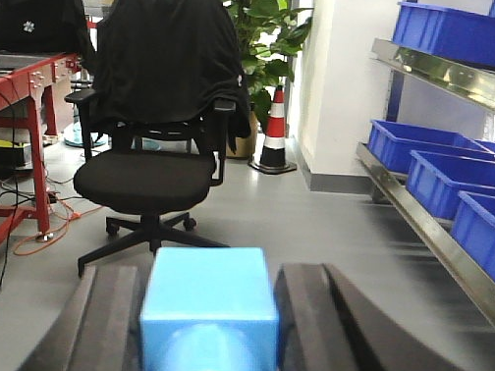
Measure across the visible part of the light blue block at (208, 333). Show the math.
True span ≈ 2.6 cm
Opposite edges: (140, 333), (278, 333)
Apparent span = 278 - 140 = 138 px
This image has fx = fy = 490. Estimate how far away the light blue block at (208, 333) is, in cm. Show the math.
Distance from the camera = focal length · true span / apparent span = 490 · 2.6 / 138 = 9.2 cm
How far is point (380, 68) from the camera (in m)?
2.417
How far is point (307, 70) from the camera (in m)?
2.899
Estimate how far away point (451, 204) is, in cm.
165.0
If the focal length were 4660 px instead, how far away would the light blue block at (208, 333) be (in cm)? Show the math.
Distance from the camera = focal length · true span / apparent span = 4660 · 2.6 / 138 = 87.8 cm
